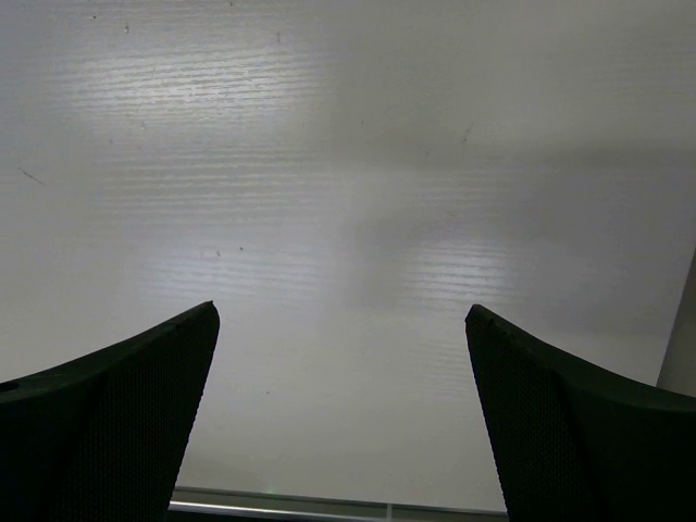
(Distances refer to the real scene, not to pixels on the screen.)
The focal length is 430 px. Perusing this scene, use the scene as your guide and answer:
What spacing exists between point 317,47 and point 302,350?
0.570ft

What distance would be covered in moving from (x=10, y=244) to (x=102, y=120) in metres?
0.110

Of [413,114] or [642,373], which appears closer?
[413,114]

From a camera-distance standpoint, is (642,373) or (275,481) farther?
(275,481)

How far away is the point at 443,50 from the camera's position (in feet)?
0.647

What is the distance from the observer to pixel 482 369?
0.424 ft

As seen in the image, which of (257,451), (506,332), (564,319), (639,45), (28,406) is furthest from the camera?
(257,451)

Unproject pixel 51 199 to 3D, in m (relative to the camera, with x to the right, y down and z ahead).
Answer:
(-0.181, -0.035, 0.249)

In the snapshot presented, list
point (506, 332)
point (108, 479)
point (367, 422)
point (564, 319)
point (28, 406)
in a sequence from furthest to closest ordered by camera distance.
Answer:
point (367, 422) > point (564, 319) > point (506, 332) > point (108, 479) > point (28, 406)

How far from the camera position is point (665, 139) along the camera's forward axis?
201 millimetres

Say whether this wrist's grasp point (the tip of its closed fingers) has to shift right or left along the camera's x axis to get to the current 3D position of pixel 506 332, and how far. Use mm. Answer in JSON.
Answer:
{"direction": "right", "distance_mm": 46}

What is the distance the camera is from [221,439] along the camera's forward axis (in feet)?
1.012

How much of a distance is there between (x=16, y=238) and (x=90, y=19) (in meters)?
0.143

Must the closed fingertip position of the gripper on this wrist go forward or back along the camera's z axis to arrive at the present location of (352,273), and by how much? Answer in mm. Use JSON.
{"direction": "forward", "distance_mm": 97}

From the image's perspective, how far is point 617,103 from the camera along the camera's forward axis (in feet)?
0.648

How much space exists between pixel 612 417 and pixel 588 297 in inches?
7.64

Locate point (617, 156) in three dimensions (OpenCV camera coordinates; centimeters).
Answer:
(12.7, -5.0, 20.6)

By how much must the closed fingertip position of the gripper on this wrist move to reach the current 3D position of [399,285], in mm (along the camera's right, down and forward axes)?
(30, -3, 97)

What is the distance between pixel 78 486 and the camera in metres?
0.076

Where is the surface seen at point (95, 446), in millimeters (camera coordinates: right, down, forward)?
(-50, 36, 80)

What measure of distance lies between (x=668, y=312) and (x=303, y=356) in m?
0.212

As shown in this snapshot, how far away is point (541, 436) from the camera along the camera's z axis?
8.8cm

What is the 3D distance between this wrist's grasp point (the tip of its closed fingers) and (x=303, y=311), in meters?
0.114

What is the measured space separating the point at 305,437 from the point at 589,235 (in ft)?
0.734

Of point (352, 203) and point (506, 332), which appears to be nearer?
point (506, 332)

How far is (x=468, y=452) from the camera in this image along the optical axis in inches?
11.34

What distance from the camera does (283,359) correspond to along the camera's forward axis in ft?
0.901
